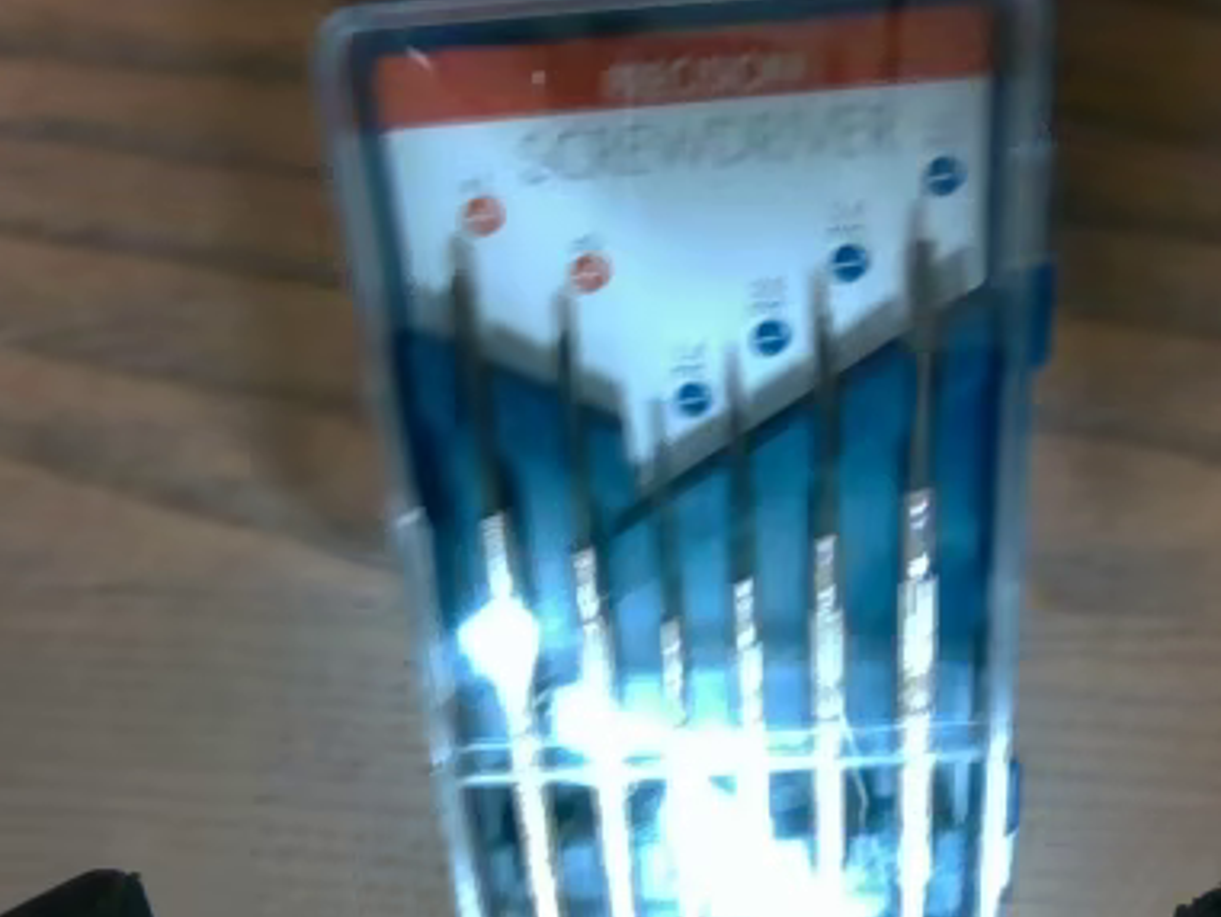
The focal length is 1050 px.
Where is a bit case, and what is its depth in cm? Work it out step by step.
Location: (693, 197)
Edge pixels: (395, 524), (1019, 517)
Apparent size = √((1019 - 395)² + (524 - 517)²) = 624 px
Physical size ≈ 7.3 cm
Distance from the camera = focal length × physical size / apparent size = 1050 × 7.3 / 624 = 12.3 cm
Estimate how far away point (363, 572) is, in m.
0.137
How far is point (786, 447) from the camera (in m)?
0.123
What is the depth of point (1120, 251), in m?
0.120
